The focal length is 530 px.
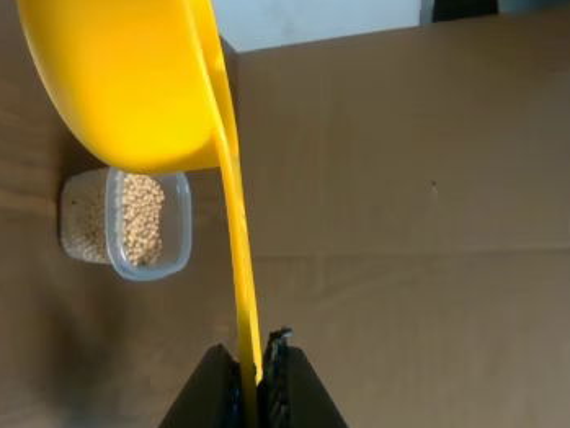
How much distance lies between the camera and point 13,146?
1.409ft

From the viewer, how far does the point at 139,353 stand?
62.8cm

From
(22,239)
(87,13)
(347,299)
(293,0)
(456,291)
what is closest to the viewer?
(87,13)

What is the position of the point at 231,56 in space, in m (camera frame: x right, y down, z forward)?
(-0.108, -0.314, 1.039)

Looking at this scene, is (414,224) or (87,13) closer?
(87,13)

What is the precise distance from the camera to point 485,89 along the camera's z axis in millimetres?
884

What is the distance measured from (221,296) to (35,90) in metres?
0.54

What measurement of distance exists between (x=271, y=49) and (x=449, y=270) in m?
0.52

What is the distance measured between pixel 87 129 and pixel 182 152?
1.7cm

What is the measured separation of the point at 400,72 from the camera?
933 millimetres

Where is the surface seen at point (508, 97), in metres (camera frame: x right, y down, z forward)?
(0.364, -0.191, 0.872)

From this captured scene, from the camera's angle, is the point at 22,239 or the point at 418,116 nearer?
the point at 22,239

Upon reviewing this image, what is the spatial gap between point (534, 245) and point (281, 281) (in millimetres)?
428

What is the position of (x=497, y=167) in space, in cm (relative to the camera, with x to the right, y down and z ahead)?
(34.3, -7.6, 87.3)

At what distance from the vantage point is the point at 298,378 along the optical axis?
79 mm

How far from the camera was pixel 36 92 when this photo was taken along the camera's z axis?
459 millimetres

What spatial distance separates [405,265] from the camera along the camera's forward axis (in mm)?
915

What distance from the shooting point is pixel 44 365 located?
1.515ft

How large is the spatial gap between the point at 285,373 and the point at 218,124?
0.133ft

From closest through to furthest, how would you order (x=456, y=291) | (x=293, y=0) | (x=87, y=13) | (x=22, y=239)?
(x=87, y=13), (x=22, y=239), (x=293, y=0), (x=456, y=291)

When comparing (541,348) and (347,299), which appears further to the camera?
(347,299)

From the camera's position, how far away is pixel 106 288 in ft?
1.85

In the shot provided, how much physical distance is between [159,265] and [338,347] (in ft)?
1.60
